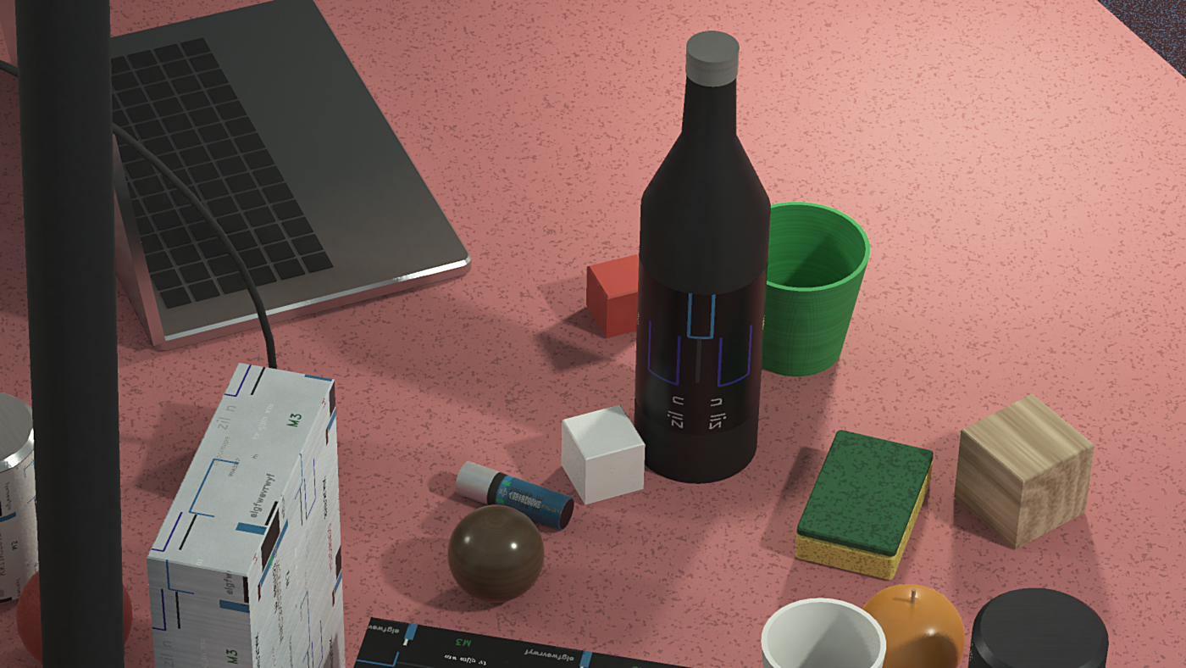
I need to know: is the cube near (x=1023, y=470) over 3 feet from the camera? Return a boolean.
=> true
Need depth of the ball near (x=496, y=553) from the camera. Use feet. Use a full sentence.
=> The ball near (x=496, y=553) appears at a camera distance of 7.3 feet.
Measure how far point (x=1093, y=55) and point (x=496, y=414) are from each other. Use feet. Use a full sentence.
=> distance from point (x=1093, y=55) to point (x=496, y=414) is roughly 1.8 feet
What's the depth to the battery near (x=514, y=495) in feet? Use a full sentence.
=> Seen from the camera, the battery near (x=514, y=495) lies at a depth of 7.6 feet.
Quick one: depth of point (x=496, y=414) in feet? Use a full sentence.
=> The camera is separated from point (x=496, y=414) by 7.8 feet.
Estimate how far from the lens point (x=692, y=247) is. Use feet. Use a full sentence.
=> Point (x=692, y=247) is at a depth of 7.3 feet.
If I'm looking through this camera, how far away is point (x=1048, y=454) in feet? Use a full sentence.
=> The z-distance from the camera to point (x=1048, y=454) is 7.5 feet.
